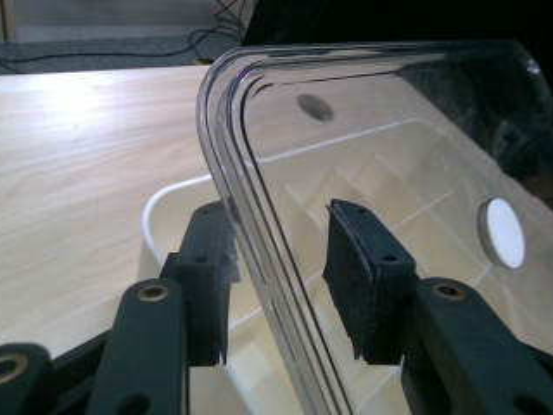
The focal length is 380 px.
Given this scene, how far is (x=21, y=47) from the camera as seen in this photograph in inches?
47.24

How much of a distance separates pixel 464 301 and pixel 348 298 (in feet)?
0.08

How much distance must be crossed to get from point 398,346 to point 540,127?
0.948ft

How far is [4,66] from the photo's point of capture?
111.2 centimetres

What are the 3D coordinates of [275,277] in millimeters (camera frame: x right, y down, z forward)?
(0, 18, 95)

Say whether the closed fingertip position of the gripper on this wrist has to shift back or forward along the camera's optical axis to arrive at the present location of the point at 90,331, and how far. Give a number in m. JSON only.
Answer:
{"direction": "forward", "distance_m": 0.079}

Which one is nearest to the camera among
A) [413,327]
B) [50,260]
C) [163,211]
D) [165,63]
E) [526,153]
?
[413,327]

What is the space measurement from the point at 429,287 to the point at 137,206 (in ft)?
0.72

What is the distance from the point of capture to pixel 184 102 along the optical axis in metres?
0.34

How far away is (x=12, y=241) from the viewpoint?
8.01 inches

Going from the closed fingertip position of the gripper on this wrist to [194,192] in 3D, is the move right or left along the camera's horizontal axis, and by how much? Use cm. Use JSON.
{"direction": "left", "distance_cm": 4.2}

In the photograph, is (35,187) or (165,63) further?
(165,63)

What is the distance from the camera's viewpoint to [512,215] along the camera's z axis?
0.969ft

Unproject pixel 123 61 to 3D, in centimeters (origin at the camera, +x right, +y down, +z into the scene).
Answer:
(-59.7, -57.0, 141.2)

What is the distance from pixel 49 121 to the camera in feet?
0.87

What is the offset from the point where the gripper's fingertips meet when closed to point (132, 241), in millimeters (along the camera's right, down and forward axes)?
(-93, 14, 123)

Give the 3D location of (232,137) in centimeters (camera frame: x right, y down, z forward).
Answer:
(-1.1, -1.7, 9.0)

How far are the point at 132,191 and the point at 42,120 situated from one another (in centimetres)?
8.9

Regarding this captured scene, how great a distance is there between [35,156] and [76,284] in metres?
0.10

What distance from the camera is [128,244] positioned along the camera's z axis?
0.23 meters

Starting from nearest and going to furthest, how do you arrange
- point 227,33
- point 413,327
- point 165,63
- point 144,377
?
point 144,377, point 413,327, point 165,63, point 227,33

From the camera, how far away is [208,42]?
1771mm

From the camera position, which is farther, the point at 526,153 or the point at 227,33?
the point at 227,33

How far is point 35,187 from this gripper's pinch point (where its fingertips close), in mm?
195

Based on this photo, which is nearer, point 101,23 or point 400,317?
point 400,317

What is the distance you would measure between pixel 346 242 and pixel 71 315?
0.17 metres

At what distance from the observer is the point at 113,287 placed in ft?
0.70
